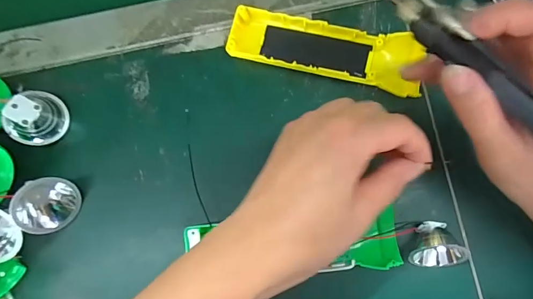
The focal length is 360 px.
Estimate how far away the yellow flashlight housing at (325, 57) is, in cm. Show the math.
Endpoints: (226, 38), (420, 85)
Actual span ≈ 16.5 cm
Span in pixels = √((420 - 226)² + (85 - 38)²) = 200 px
Depth = focal length · actual span / span in pixels = 360 · 16.5 / 200 = 29.7 cm
